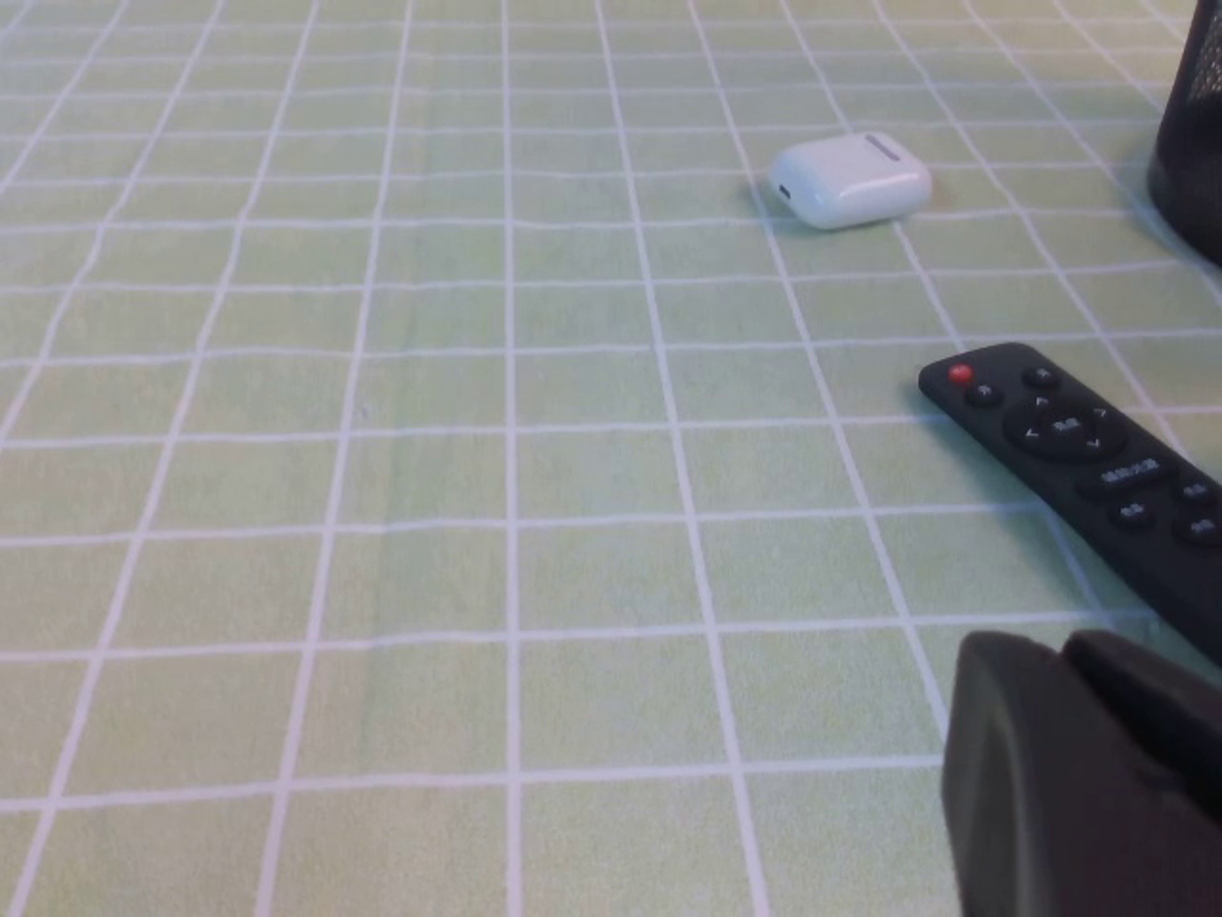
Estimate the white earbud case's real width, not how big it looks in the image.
Approximately 5.3 centimetres.
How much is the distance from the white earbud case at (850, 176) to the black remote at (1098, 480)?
Approximately 16.6 centimetres.
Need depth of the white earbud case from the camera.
Approximately 41.8 centimetres.
